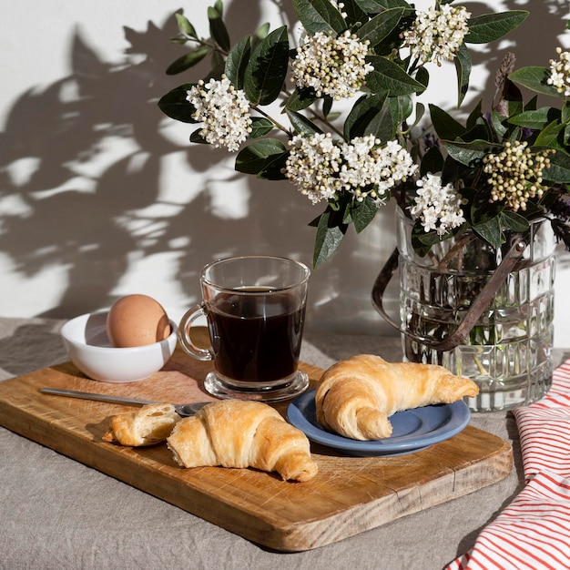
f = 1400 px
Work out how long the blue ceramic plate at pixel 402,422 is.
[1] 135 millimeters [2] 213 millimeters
[1]
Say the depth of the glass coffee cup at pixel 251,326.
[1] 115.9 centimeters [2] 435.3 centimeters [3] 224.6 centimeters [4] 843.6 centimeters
[1]
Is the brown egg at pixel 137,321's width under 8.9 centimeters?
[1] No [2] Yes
[2]
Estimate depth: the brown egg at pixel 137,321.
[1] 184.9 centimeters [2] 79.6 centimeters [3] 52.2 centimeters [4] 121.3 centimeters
[4]
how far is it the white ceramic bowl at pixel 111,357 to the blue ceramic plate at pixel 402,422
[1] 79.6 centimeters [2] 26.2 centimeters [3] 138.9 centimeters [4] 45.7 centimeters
[2]
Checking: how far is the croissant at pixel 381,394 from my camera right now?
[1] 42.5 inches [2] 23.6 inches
[1]
